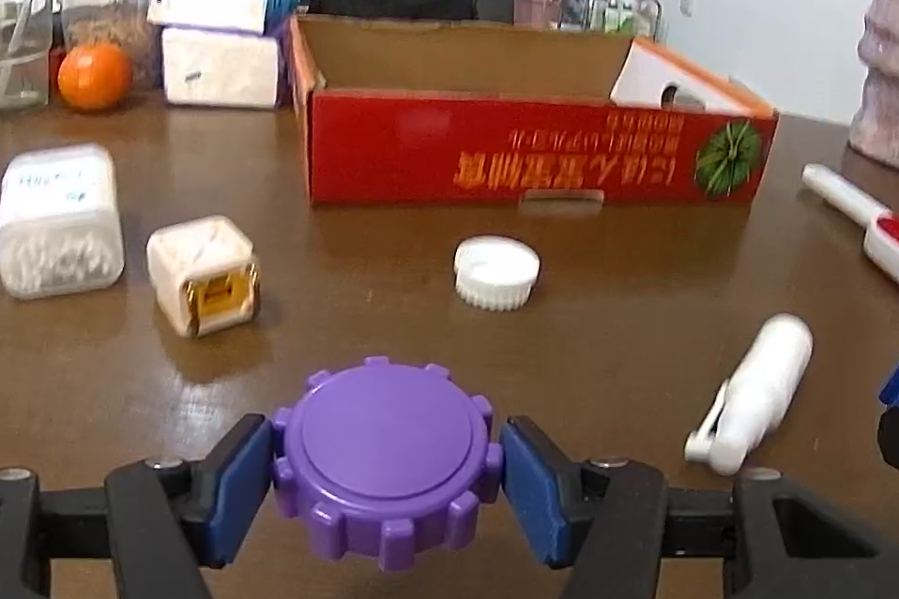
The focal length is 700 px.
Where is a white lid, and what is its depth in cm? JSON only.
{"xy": [497, 273], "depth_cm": 33.5}
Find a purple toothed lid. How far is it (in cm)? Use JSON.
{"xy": [385, 460], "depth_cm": 13.5}
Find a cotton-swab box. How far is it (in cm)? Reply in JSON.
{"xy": [61, 221], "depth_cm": 30.6}
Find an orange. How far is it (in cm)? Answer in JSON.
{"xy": [96, 76], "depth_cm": 52.8}
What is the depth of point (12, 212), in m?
0.30
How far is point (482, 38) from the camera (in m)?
0.60
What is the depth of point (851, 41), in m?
1.06
